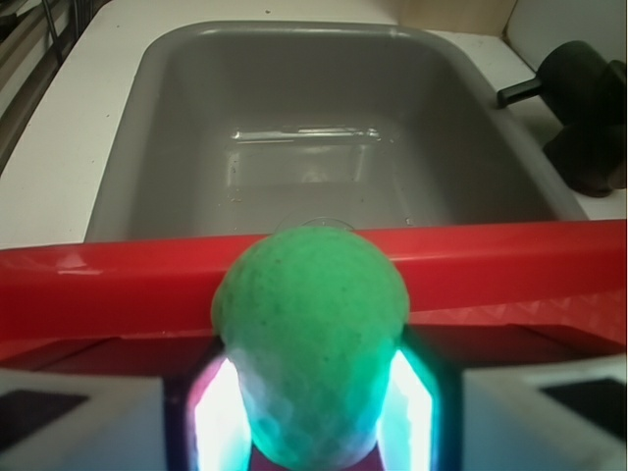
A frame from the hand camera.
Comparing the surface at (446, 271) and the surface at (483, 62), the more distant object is the surface at (483, 62).
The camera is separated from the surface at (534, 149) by 13.6 centimetres.
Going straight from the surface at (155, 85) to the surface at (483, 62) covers 19.0 centimetres.
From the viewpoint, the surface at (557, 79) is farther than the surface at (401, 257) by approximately 4.9 centimetres.
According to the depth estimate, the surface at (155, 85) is 15.6 centimetres from the camera.
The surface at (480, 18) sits 20.3 centimetres from the camera.
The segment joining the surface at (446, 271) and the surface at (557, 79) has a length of 11.8 centimetres.
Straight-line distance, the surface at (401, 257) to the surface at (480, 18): 22.0 centimetres.
